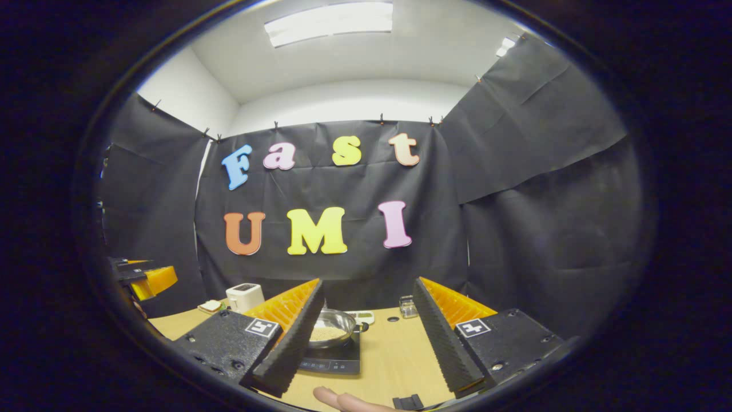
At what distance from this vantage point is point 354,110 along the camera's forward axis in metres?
1.892

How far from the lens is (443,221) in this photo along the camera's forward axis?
3.464 feet

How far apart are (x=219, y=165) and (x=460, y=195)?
1.807 meters

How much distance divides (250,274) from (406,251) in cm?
99.7

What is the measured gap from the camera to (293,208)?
1101mm

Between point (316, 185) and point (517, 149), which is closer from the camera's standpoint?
point (517, 149)

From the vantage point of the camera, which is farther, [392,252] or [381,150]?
[381,150]

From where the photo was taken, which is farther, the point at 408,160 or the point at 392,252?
the point at 408,160

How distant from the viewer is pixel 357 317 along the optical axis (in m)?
0.734

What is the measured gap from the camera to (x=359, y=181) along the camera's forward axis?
1.187 m

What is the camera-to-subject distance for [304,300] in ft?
0.355

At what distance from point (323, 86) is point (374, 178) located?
85.73 inches

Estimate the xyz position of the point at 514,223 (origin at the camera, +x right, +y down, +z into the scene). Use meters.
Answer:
(0.647, 0.066, 0.615)

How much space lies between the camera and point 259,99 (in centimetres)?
210.8

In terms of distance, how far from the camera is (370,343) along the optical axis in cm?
48.9

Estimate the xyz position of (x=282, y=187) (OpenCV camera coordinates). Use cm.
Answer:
(-56.1, -17.2, 112.3)

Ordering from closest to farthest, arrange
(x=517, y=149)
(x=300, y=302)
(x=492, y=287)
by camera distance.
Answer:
(x=300, y=302)
(x=517, y=149)
(x=492, y=287)

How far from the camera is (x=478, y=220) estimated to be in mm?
878

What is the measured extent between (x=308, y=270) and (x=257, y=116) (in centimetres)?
247.4

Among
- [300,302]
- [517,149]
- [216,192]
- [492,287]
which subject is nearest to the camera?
[300,302]

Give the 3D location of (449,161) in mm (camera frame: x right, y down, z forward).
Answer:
(583, -397, 1175)

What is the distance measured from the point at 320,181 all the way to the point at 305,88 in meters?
2.184

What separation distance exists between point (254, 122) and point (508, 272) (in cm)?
309.9
